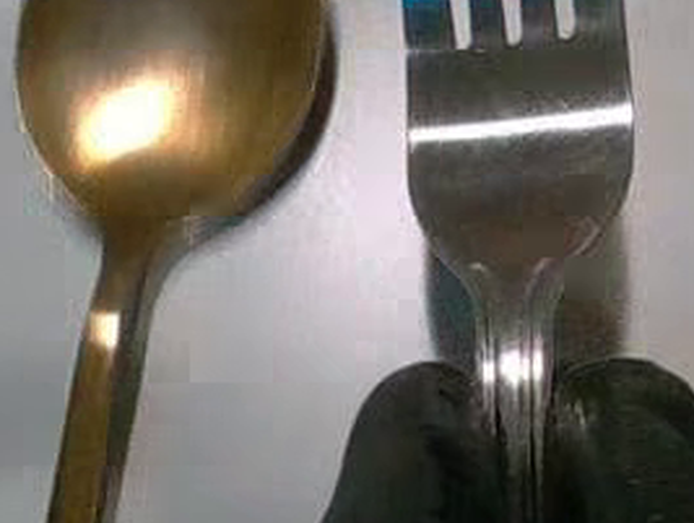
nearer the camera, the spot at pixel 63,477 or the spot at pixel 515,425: the spot at pixel 515,425
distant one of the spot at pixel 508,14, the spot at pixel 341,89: the spot at pixel 341,89
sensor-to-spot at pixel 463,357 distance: 118 millimetres
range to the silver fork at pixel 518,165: 109 millimetres
